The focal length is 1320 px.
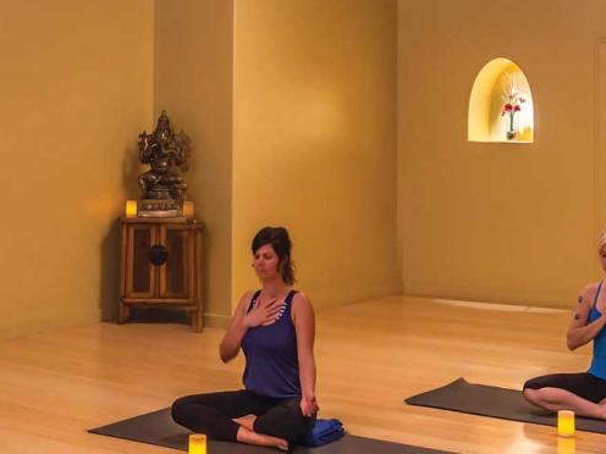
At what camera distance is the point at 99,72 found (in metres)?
7.16

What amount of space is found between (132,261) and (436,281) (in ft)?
7.37

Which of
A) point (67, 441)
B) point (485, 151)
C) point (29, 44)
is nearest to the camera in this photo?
point (67, 441)

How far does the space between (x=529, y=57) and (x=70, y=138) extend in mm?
2854

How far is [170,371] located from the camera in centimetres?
591

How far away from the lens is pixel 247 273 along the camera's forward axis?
7.32 meters

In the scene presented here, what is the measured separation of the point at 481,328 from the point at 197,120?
1.94 meters

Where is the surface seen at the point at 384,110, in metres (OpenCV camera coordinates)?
(0.52, -0.75, 8.53)

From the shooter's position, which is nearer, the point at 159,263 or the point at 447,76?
the point at 159,263

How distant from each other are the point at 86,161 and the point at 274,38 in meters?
1.27

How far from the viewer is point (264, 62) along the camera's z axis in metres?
7.38

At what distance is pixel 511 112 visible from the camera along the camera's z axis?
828 cm

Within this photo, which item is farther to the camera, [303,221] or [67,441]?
[303,221]

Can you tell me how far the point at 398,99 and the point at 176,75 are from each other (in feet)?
5.92

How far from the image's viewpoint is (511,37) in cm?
809

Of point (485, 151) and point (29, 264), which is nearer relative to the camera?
point (29, 264)

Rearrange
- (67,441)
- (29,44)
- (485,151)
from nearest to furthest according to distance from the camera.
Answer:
(67,441) → (29,44) → (485,151)

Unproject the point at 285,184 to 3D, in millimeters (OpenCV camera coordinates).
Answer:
(-102, -243, 7643)

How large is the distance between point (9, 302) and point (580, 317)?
10.4 feet

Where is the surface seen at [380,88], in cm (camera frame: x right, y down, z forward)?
(50, -89, 848)

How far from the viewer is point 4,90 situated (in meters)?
6.62

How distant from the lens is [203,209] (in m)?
7.34

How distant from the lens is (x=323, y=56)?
25.9 feet
